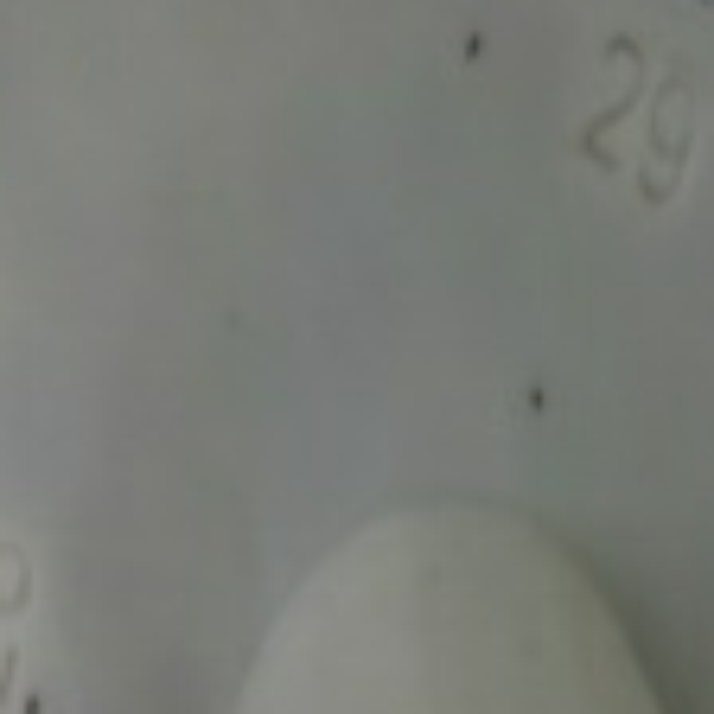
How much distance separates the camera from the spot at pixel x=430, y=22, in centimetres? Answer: 8.8
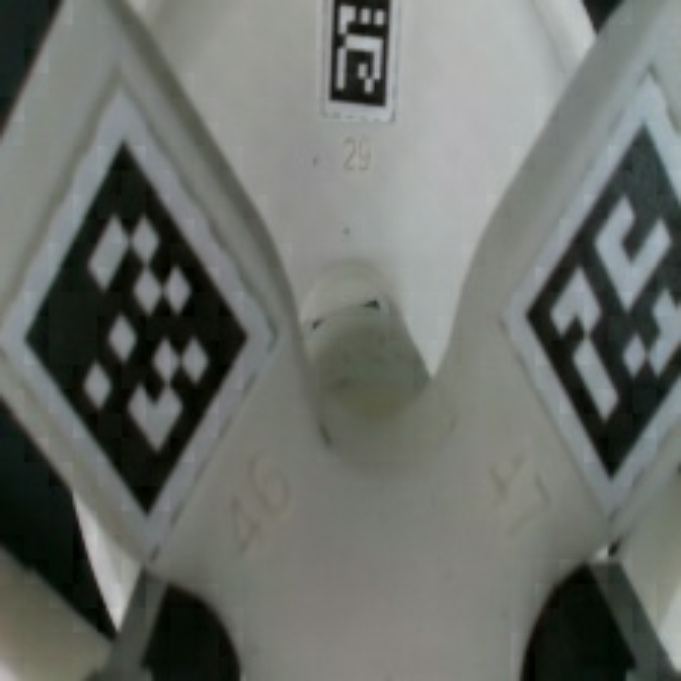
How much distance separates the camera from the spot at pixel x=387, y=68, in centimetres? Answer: 16.5
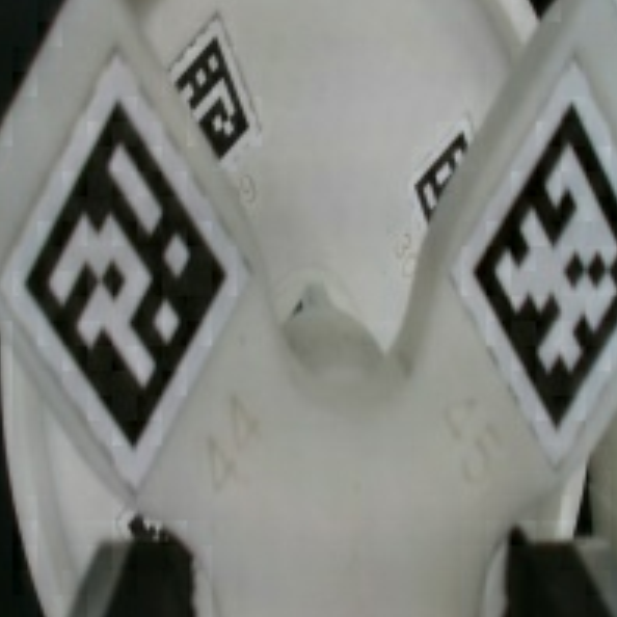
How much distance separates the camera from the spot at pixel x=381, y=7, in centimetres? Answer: 17.0
